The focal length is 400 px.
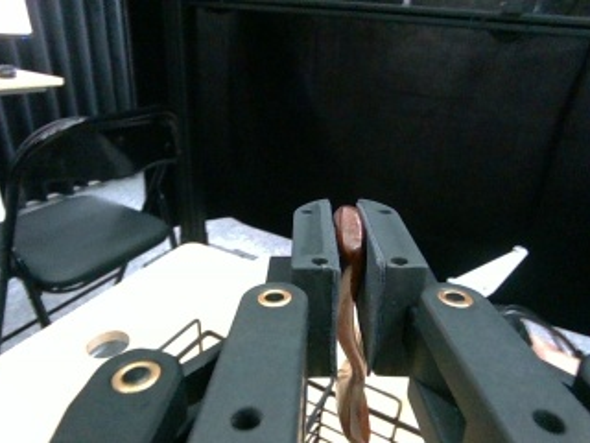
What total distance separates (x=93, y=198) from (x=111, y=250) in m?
0.33

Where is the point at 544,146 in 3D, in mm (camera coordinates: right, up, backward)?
(676, 202, -1060)

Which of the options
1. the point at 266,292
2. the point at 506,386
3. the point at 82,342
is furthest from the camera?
the point at 82,342

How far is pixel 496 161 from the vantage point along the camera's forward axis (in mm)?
1133

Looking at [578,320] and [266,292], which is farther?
[578,320]

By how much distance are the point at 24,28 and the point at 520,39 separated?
1768 millimetres

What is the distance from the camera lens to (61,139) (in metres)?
0.76

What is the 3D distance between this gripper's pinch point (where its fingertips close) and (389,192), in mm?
1266

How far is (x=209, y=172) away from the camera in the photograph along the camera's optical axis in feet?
5.51

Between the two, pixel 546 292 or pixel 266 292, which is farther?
pixel 546 292

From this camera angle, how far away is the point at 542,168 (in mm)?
1078

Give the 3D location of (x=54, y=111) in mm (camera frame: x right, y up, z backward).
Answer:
(-1211, 553, -2033)

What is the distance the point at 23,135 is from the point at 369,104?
1674 mm

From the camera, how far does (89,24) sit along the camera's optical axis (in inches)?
81.76

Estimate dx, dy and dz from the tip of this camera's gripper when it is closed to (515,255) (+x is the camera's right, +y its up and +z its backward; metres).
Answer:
(0.209, -0.027, -0.282)

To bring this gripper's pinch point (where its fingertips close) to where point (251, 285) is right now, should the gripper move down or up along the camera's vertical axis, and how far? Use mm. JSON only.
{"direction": "down", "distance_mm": 88}

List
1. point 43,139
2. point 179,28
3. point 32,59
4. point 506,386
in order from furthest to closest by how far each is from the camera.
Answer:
point 32,59 > point 179,28 > point 43,139 > point 506,386

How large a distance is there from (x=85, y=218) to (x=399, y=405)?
3.272 ft

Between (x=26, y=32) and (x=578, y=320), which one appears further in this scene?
(x=26, y=32)

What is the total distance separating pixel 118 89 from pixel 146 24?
3.824 ft

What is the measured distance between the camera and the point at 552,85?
1011 mm

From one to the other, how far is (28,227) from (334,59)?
100.5 centimetres

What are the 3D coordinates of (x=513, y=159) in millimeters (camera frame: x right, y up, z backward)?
(616, 174, -1110)

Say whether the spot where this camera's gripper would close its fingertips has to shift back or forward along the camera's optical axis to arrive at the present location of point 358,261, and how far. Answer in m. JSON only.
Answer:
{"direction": "back", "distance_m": 0.019}

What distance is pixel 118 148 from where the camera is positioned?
887mm

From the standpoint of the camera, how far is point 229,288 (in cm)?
59.4

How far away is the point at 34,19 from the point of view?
183.6 cm
